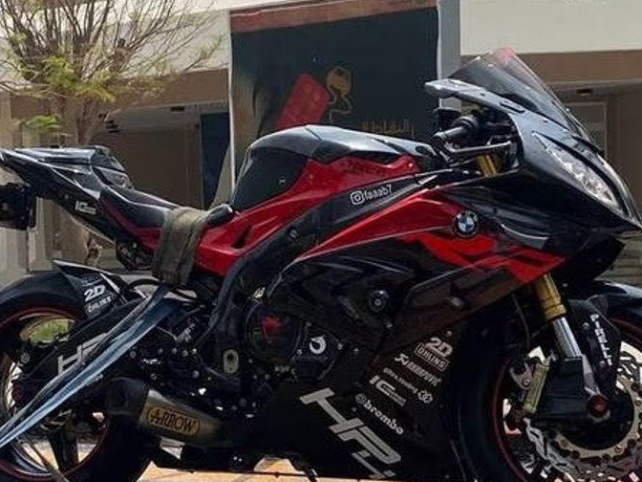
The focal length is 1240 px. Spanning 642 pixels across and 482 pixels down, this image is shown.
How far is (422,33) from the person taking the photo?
8253 millimetres

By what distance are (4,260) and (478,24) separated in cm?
1301

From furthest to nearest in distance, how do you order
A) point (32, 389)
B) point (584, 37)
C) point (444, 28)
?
1. point (584, 37)
2. point (444, 28)
3. point (32, 389)

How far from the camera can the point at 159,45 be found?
1798 centimetres

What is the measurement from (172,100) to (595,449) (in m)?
17.6

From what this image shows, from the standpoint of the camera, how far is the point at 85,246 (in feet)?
53.8

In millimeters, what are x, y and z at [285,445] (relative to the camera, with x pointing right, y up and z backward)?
(-135, -766, -4646)

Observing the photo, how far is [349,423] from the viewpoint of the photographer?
452cm

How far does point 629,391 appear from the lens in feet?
13.9

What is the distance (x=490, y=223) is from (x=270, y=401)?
1072 millimetres

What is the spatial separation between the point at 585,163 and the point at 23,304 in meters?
2.52

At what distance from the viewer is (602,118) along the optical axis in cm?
2248

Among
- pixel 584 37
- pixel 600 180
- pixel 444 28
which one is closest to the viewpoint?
pixel 600 180

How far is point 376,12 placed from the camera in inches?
333

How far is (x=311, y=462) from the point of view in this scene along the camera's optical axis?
15.3 ft

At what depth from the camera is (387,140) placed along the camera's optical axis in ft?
15.6

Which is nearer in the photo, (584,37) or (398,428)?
(398,428)

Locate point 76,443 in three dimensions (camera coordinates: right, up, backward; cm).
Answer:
(-105, -87, -532)

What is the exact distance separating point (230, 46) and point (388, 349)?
17.6 ft

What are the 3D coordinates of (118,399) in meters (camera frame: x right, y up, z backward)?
(-0.78, -0.61, -4.77)

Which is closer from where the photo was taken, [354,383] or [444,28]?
[354,383]

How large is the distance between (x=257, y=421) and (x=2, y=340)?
4.72ft

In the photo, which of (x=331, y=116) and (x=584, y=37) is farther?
(x=584, y=37)
